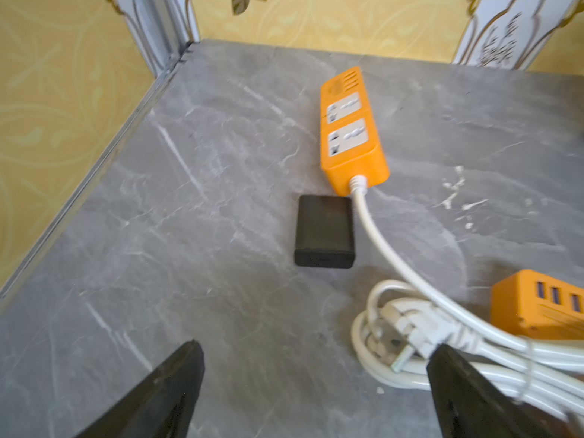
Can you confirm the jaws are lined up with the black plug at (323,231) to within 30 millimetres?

Yes.

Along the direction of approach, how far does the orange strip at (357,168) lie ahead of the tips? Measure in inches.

5.3 inches.

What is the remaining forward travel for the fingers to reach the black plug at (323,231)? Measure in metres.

0.106 metres.

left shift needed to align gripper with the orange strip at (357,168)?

No.

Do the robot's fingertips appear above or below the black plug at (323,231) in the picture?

Below.

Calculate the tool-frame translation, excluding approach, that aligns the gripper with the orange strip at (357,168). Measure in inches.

Right: 1.4 inches, up: 1.1 inches.

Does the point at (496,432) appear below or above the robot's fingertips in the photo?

Below.

